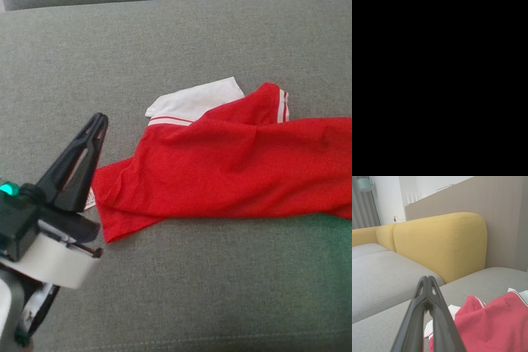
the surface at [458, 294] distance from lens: 45.9 cm.
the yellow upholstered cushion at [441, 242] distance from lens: 72.9 cm.
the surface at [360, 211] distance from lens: 300.4 cm.
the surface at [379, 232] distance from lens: 214.9 cm.
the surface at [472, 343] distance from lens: 24.6 cm.
